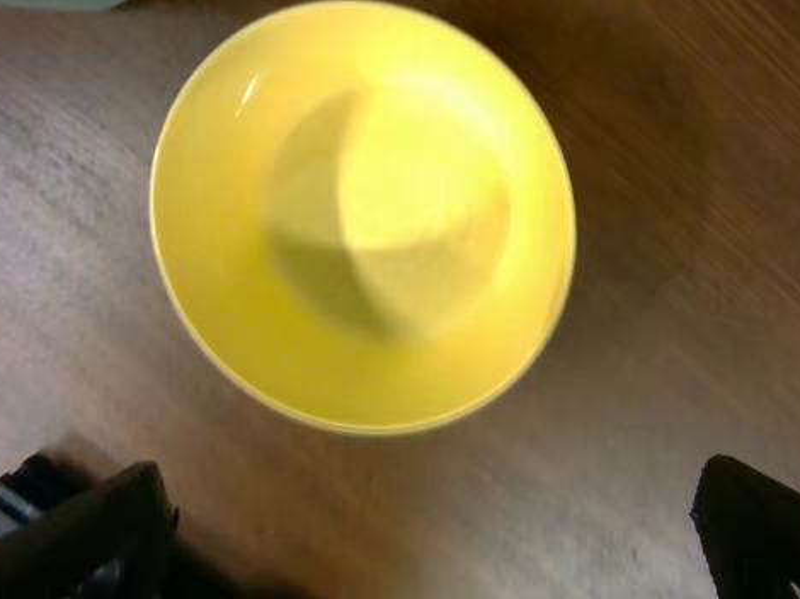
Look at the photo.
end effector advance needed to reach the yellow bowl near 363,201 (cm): 11.7
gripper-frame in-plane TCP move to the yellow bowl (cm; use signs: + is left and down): (+2.6, -1.6)
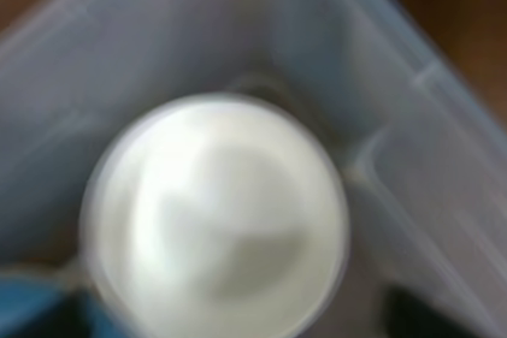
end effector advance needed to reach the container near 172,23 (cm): 20.4
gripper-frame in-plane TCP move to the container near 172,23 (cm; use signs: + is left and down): (+4.6, -4.4)
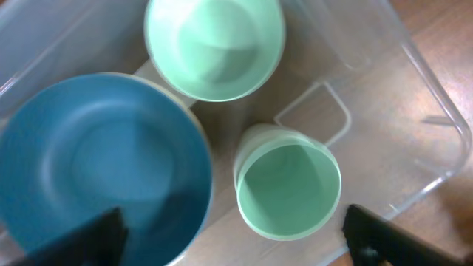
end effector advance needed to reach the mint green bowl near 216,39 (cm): 20.1
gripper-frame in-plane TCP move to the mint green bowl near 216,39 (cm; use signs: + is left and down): (+2.2, -5.0)
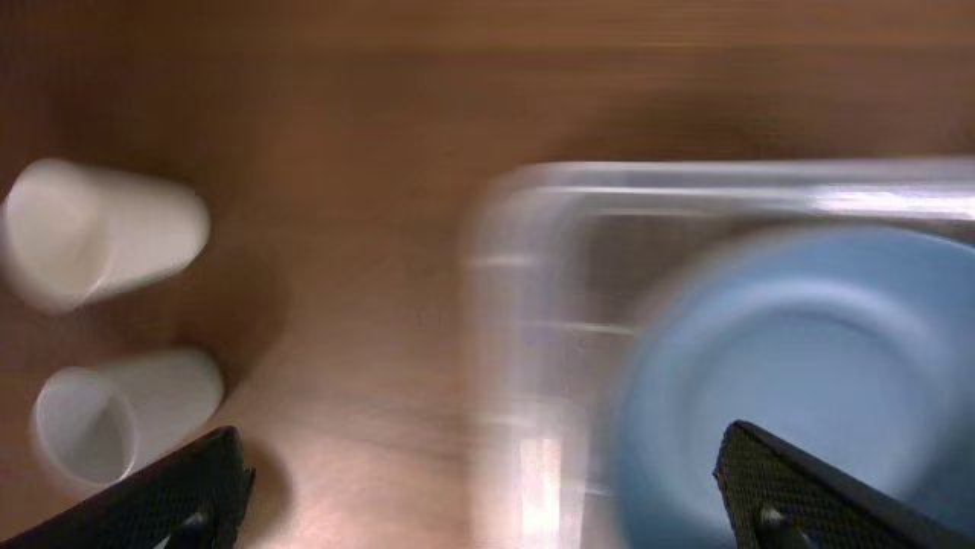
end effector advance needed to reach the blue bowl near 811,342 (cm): 13.8
